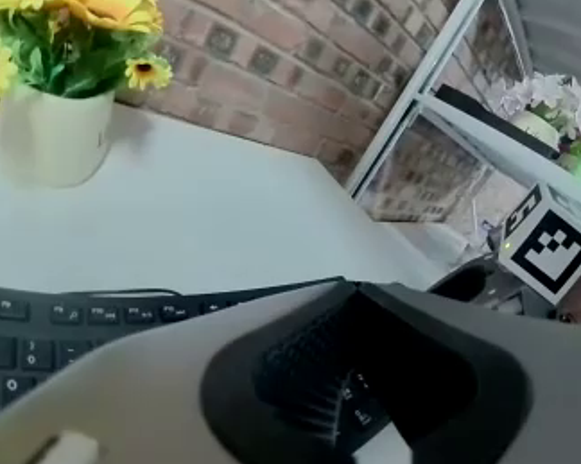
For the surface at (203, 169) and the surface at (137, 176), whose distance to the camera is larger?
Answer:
surface at (203, 169)
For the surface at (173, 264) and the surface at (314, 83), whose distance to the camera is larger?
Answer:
surface at (314, 83)
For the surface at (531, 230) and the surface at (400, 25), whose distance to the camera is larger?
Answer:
surface at (400, 25)
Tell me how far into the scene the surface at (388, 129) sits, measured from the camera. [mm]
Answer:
556
